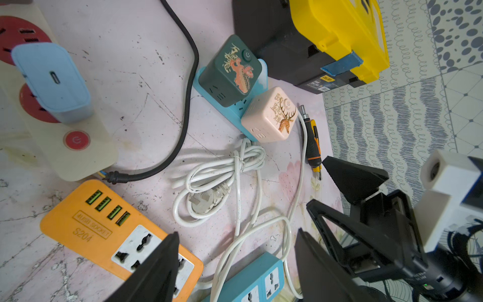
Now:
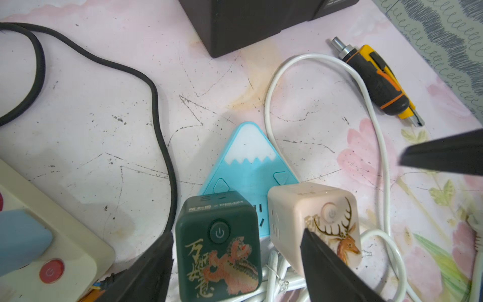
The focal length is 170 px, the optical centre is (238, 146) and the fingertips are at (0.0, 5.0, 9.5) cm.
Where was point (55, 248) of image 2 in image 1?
[88, 123]
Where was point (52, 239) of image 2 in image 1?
[90, 115]
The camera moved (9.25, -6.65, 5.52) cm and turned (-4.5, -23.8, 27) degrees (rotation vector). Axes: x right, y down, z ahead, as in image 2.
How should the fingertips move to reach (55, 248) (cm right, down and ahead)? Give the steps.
Match in image 1: (88, 123)
Lens distortion: small
Corrected for the turn = (88, 123) rotated by (4.5, 23.8, -27) degrees = (184, 158)
Parallax in x = 184 − 55 = 129 px
Pixels from centre = 184 − 238 = -54 px
Depth = (focal length × move right − pixels from centre × move ahead) / parallax = (170 × 9.25 − (-54) × 5.52) / 129 = (1572.5 − (-298.08)) / 129 = 1870.58 / 129 = 14.5 cm
Right of the camera ≈ -15.6 cm
Down from the camera ≈ 8.2 cm
Offset = (right, down, depth) − fingertips = (-15.6, 8.2, 14.5) − (0.0, 5.0, 9.5) = (-15.6, 3.2, 5.0) cm
Is that point where the fingertips would close? no
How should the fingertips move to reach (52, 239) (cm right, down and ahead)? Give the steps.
Match in image 1: (90, 115)
Lens distortion: small
Corrected for the turn = (90, 115) rotated by (4.5, 23.8, -27) degrees = (182, 151)
Parallax in x = 182 − 52 = 130 px
Pixels from centre = 182 − 238 = -56 px
Depth = (focal length × move right − pixels from centre × move ahead) / parallax = (170 × 9.25 − (-56) × 5.52) / 130 = (1572.5 − (-309.12)) / 130 = 1881.62 / 130 = 14.5 cm
Right of the camera ≈ -15.9 cm
Down from the camera ≈ 7.5 cm
Offset = (right, down, depth) − fingertips = (-15.9, 7.5, 14.5) − (0.0, 5.0, 9.5) = (-15.9, 2.5, 5.0) cm
Is that point where the fingertips would close? no
